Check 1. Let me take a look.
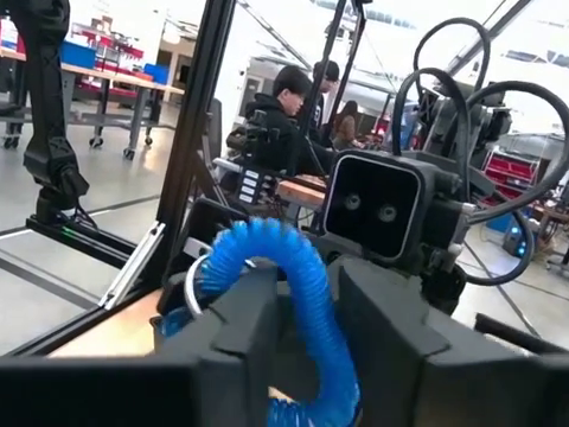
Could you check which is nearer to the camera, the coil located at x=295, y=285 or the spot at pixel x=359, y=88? It's the coil located at x=295, y=285.
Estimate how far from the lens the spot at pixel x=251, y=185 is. The camera is 2.13 meters from the spot at pixel x=251, y=185.
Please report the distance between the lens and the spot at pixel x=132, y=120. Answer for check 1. 4.57 meters.
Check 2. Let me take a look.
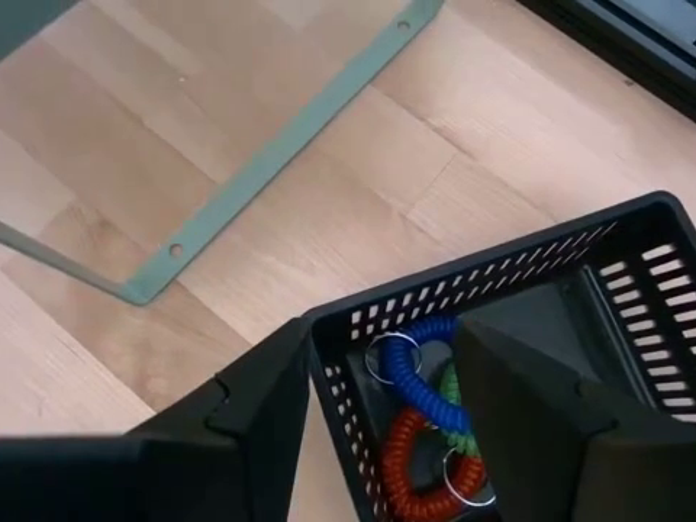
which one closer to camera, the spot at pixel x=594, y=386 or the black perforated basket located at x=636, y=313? The spot at pixel x=594, y=386, it seems.
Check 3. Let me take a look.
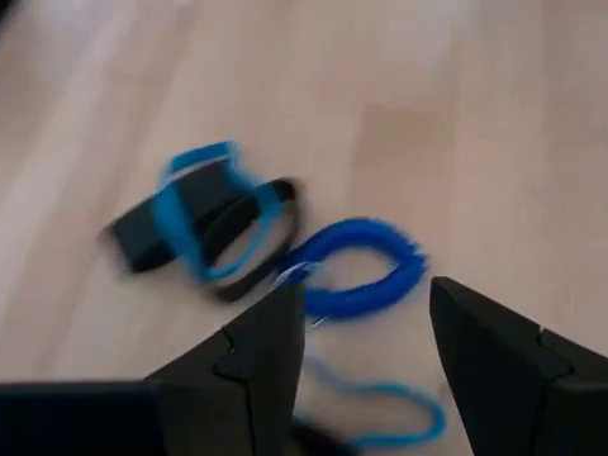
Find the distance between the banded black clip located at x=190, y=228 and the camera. Roughly 0.15 meters.
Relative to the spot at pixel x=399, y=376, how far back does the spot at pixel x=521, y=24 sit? by 0.07 meters
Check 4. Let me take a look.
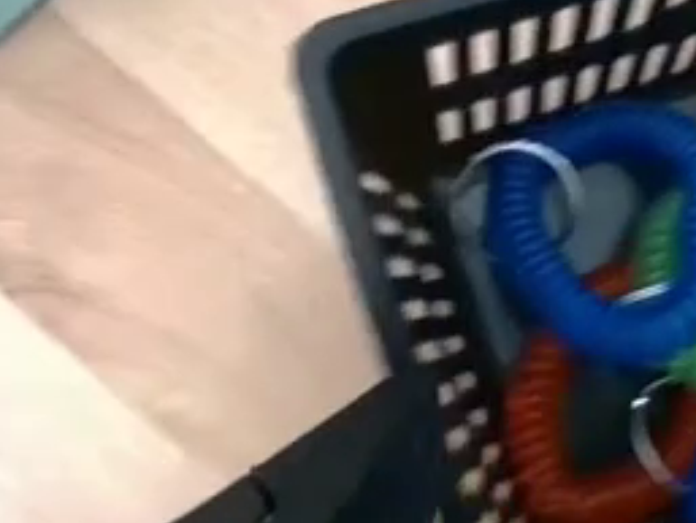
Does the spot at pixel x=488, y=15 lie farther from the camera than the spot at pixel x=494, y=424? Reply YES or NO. NO
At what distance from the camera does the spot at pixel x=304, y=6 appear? I'd say 0.19 meters.
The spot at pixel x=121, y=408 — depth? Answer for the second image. I'd say 0.20 meters.
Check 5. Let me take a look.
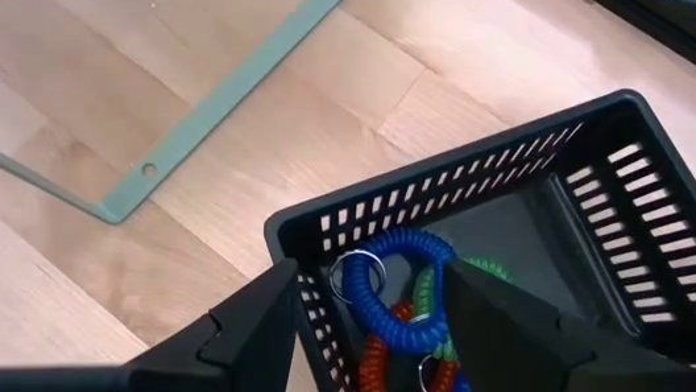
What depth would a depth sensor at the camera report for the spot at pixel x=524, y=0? Maybe 0.25 meters.
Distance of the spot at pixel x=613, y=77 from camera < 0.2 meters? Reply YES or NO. NO
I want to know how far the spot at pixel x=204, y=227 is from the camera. 0.19 meters or so.
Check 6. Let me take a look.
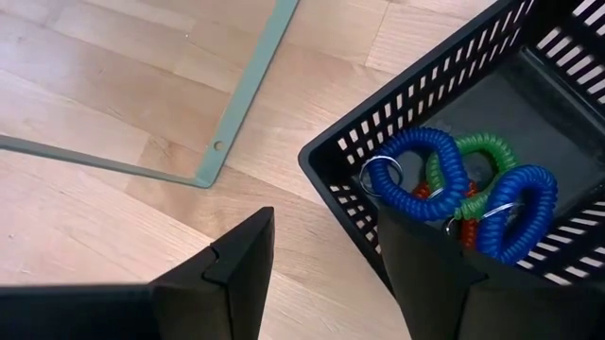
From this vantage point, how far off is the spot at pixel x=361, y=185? The spot at pixel x=361, y=185 sits about 0.18 meters away.
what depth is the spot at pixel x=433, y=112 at I'd say 0.18 meters.
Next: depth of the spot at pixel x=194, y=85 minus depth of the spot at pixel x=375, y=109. About 0.08 meters.
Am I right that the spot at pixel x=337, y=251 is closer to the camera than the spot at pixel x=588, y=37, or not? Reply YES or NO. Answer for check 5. YES
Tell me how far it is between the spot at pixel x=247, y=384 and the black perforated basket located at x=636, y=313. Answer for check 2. I get 0.20 meters.
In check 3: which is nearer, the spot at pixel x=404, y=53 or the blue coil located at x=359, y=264 The blue coil located at x=359, y=264 is closer.
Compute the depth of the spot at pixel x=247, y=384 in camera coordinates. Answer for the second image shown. That's 0.07 meters.
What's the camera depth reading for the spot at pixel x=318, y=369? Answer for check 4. It's 0.18 meters away.
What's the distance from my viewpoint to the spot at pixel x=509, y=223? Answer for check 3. Its depth is about 0.18 meters.
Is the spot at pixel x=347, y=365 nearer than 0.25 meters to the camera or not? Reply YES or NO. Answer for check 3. YES
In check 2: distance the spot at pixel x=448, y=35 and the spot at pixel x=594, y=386 It comes to 0.24 meters.
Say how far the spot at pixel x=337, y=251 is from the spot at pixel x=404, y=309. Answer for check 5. approx 0.04 meters
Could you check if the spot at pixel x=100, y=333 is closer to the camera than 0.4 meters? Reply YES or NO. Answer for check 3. YES
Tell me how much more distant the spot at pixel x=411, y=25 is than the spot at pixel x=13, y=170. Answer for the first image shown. Depth difference is 1.15 meters.
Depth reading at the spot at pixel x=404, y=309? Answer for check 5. 0.18 meters, roughly.
